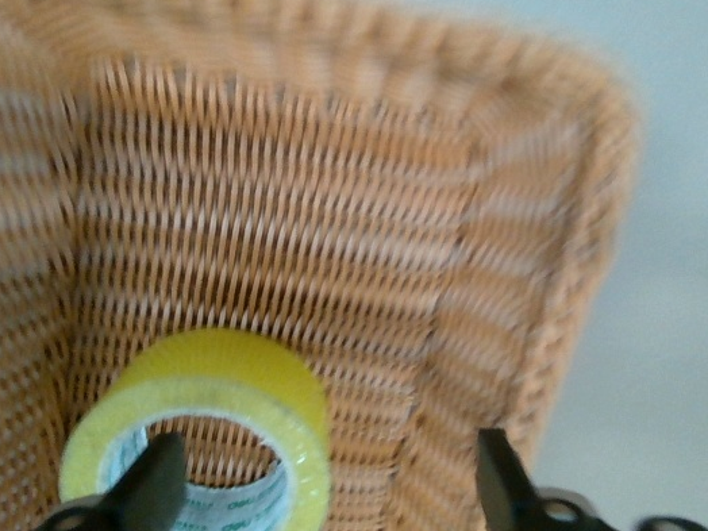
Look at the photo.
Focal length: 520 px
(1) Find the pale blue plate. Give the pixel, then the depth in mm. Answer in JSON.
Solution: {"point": null, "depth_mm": null}
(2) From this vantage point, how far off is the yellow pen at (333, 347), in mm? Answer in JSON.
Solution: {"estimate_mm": null}
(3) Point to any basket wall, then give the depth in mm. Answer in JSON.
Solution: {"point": [269, 169], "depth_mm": 231}
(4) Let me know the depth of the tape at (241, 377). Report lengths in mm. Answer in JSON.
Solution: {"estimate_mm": 210}
